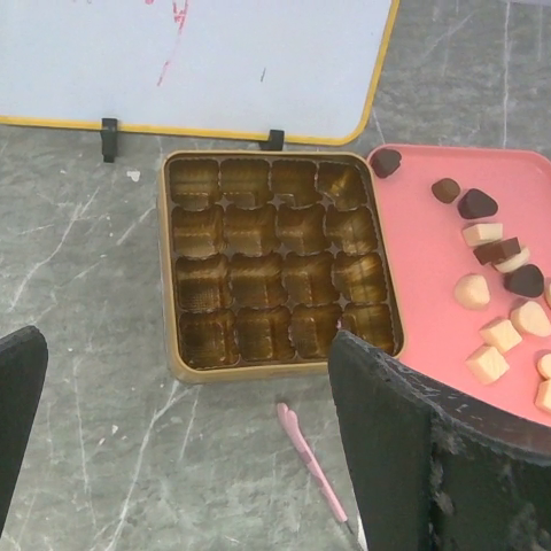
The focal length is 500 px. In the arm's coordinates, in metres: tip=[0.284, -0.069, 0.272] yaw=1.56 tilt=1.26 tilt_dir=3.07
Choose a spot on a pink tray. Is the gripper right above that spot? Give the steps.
Pink tray: pixel (427, 251)
Spot straight below the gripper: (133, 416)
Gap right in the image ~ 0.267 m
Gap up in the image ~ 0.159 m
Image right, in the arm's axes = (cos(yaw), sin(yaw)) = (cos(1.56), sin(1.56)) = (0.011, 1.000)
Image up, in the arm's axes = (-sin(yaw), cos(yaw)) = (-1.000, 0.011)
Move = gap right * image right + gap up * image up = 0.267 * (0.011, 1.000) + 0.159 * (-1.000, 0.011) = (-0.156, 0.269) m
New position = tip + move = (0.284, -0.069) + (-0.156, 0.269) = (0.128, 0.200) m
Length of the move = sqrt((-0.156)**2 + 0.269**2) = 0.311 m
Lined up (within 0.02 m)? 0.311 >= 0.02, so no
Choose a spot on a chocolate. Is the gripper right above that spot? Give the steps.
Chocolate: pixel (475, 207)
Spot straight below the gripper: (133, 416)
Gap right in the image ~ 0.315 m
Gap up in the image ~ 0.203 m
Image right, in the arm's axes = (cos(yaw), sin(yaw)) = (cos(1.56), sin(1.56)) = (0.011, 1.000)
Image up, in the arm's axes = (-sin(yaw), cos(yaw)) = (-1.000, 0.011)
Move = gap right * image right + gap up * image up = 0.315 * (0.011, 1.000) + 0.203 * (-1.000, 0.011) = (-0.200, 0.317) m
New position = tip + move = (0.284, -0.069) + (-0.200, 0.317) = (0.084, 0.248) m
Length of the move = sqrt((-0.200)**2 + 0.317**2) = 0.375 m
Lined up (within 0.02 m)? 0.375 >= 0.02, so no
